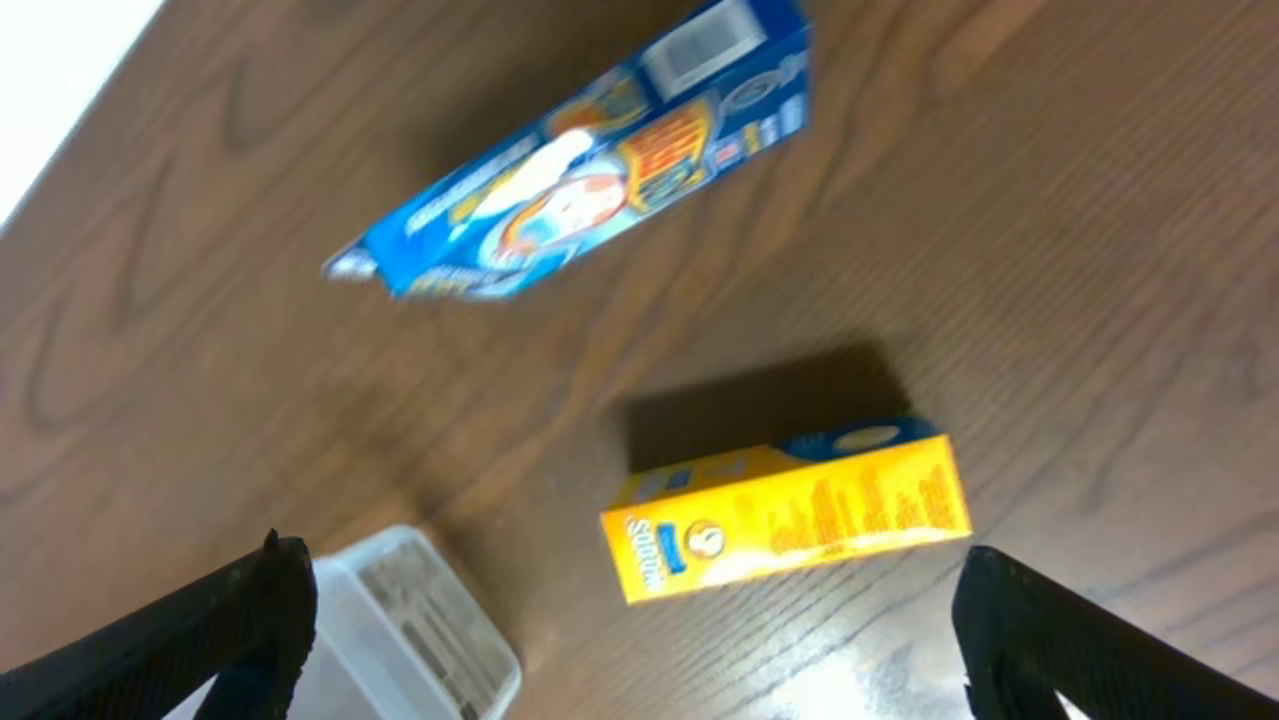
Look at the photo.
[request] Looking at the picture, what's the actual width of the yellow box @ <842, 493>?
[reply] ~5.2cm.
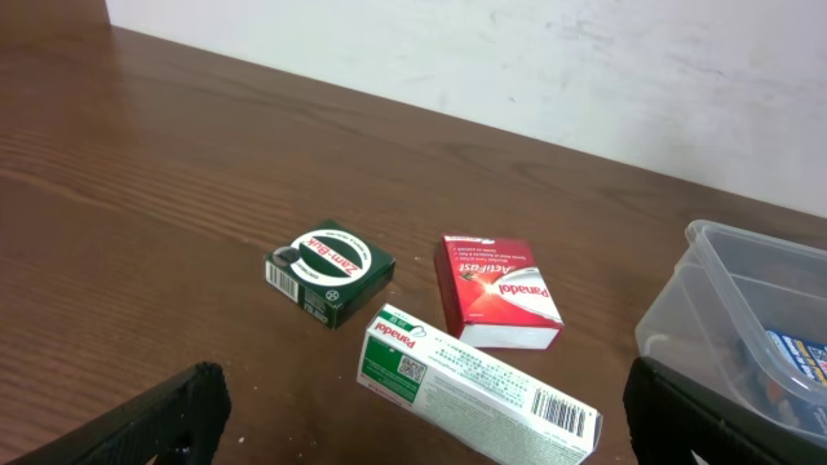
[request] Looking at the picture, what's the actual width of the green square box @ <328, 270>?
[reply] ~6.5cm.
